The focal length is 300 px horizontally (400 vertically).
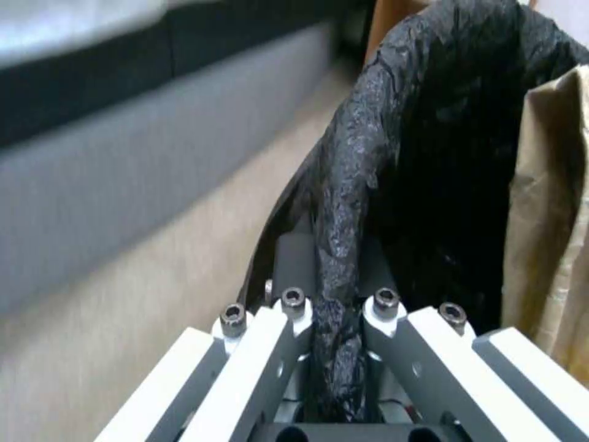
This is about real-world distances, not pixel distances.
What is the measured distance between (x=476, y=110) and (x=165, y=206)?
0.54m

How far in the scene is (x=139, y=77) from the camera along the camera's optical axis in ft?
1.49

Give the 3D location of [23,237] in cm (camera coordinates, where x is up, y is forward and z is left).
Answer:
(-1.4, 39.8, 36.4)

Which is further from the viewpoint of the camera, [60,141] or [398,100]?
[60,141]

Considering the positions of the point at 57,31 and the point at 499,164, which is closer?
the point at 499,164

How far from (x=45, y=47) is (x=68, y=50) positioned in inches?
0.93

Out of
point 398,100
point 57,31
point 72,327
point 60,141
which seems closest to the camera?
point 398,100

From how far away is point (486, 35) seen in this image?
0.446ft

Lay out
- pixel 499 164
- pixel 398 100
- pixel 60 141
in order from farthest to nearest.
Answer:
pixel 60 141 → pixel 499 164 → pixel 398 100

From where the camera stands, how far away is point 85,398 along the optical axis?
40.5 centimetres

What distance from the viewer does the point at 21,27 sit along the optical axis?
0.979 ft

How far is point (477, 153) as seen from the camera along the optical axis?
17.3cm

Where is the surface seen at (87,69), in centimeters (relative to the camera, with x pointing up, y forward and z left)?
(14.8, 38.0, 26.6)

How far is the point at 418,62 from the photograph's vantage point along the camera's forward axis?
125 millimetres

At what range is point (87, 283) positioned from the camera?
48.9 cm

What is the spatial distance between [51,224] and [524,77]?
0.54 metres

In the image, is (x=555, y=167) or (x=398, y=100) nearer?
(x=398, y=100)

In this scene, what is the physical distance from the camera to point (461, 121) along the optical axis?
162 millimetres

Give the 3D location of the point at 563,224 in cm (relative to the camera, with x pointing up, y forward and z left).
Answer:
(0.0, 14.7, -13.2)

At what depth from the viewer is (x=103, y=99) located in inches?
16.53

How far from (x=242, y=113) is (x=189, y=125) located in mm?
150

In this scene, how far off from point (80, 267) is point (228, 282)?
0.773 feet

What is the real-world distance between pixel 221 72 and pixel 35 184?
1.096 feet
